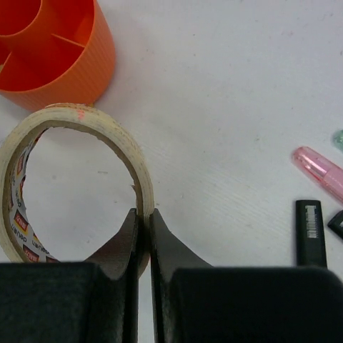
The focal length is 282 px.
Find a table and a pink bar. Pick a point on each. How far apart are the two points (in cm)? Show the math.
Table: pixel (221, 86), depth ≈ 33.4 cm
Pink bar: pixel (332, 177), depth ≈ 28.4 cm
Gap across the image ≈ 14.8 cm
Depth gap = 33.4 - 28.4 = 5.0 cm
Distance = √(gap across the image² + depth gap²) = √(14.8² + 5.0²) = 15.6 cm
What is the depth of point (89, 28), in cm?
31.5
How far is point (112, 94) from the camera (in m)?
0.357
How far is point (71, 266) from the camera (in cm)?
3.5
